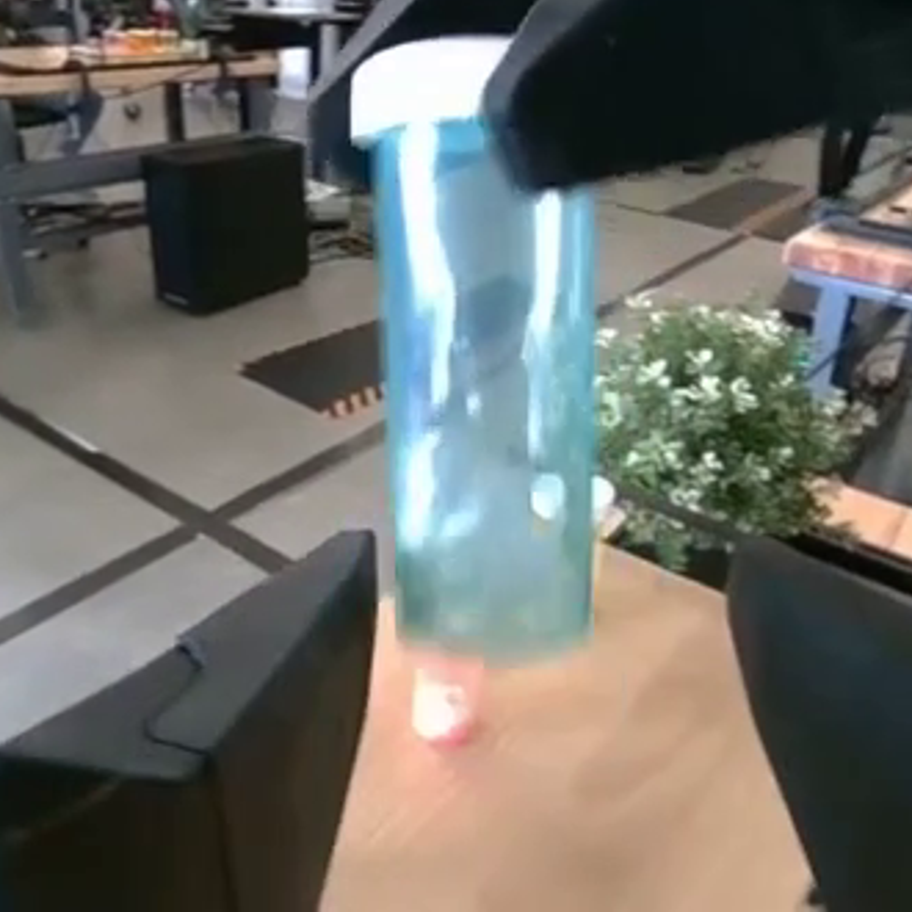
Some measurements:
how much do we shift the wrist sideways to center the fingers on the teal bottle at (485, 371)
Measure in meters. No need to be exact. Left by 0.01 m
